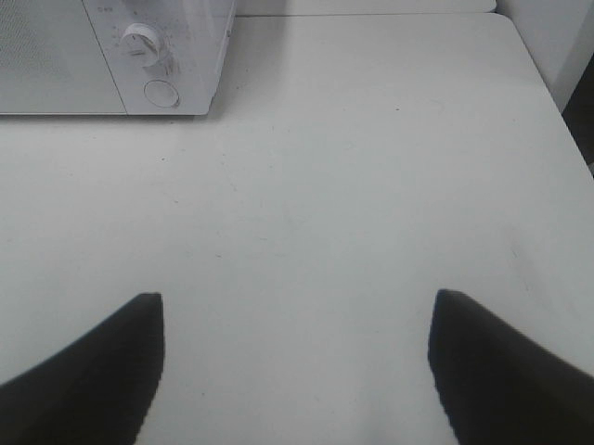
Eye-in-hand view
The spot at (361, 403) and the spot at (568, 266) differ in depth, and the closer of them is the spot at (361, 403).
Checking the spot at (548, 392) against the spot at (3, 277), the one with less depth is the spot at (548, 392).
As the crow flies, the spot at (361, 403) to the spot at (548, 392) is 0.281 m.
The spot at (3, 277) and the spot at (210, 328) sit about 0.198 m from each other.
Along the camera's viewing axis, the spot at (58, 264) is 0.419 m out.
